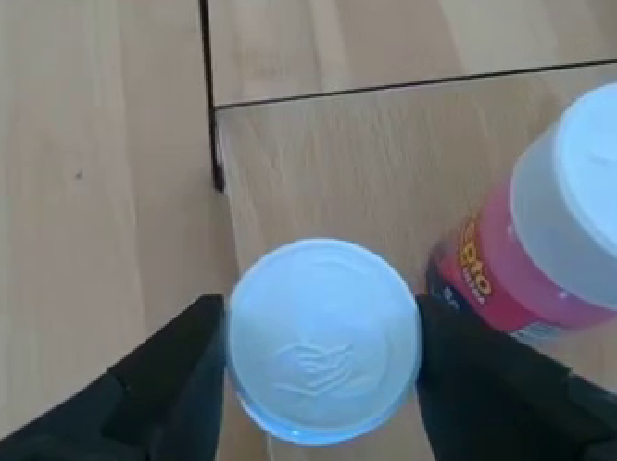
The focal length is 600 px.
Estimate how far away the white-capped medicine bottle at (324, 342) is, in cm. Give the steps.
True size ≈ 3.4 cm
Edges: (324, 239), (324, 445)
Size in pixels = 445 - 239 = 206 px
Depth = focal length · true size / size in pixels = 600 · 3.4 / 206 = 9.9 cm
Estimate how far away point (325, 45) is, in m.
0.255
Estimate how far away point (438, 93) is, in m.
0.195
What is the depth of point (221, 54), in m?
0.251
